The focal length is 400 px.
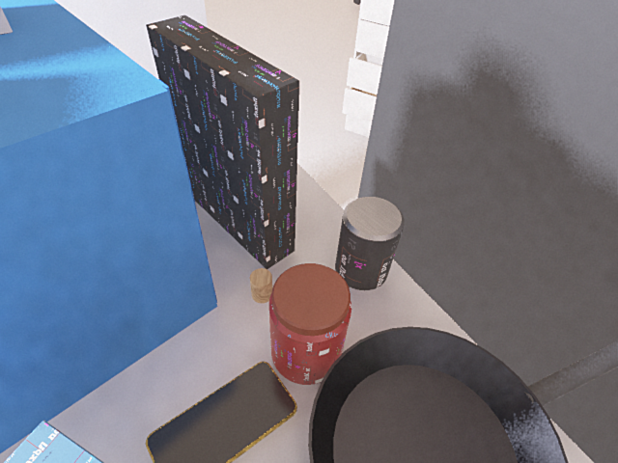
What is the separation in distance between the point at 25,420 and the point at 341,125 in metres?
1.95

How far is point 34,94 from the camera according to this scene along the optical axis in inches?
11.14

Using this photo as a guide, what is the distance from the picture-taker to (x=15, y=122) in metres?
0.26

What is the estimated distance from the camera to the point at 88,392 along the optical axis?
430 mm

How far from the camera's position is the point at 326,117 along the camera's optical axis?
2180 millimetres

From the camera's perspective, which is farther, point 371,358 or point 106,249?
point 371,358

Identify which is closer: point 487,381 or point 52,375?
point 52,375

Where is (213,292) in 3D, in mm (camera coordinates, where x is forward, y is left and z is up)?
(488, 116, -75)

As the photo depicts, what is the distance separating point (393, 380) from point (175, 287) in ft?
0.86

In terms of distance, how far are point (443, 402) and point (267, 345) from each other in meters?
0.21

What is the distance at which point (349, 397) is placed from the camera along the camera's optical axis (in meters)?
0.44

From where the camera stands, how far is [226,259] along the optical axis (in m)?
0.56

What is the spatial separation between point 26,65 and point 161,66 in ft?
0.62

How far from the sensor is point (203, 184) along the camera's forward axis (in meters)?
0.57

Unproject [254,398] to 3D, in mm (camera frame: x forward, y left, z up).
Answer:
(429, 58, -179)

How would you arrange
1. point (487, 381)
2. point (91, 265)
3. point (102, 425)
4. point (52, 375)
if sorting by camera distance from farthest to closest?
1. point (487, 381)
2. point (102, 425)
3. point (52, 375)
4. point (91, 265)

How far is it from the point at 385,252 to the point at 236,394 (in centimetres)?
23.2

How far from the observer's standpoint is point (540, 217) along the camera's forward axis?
660 mm

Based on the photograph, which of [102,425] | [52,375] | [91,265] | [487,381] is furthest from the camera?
[487,381]

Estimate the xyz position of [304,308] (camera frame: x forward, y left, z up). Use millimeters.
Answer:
(372, 4, -71)

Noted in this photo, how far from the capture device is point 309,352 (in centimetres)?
38.5

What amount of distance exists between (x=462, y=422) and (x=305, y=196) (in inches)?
15.29
